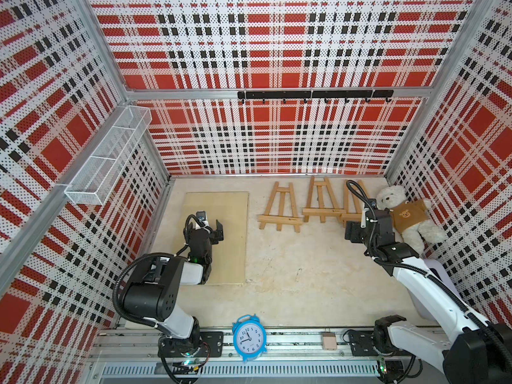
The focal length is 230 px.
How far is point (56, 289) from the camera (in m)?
0.626
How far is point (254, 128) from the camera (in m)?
1.070
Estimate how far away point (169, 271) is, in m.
0.498
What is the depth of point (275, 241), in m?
0.996
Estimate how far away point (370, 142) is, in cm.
113.4
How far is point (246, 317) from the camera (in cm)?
80.5
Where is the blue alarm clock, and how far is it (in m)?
(249, 333), 0.750 m
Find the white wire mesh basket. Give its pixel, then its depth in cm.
(94, 179), 70.7 cm
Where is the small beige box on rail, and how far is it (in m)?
(329, 339), 0.748 m
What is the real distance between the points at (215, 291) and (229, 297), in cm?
6.2
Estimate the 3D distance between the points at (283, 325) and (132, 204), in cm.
76.2
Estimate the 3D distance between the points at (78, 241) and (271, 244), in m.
0.650
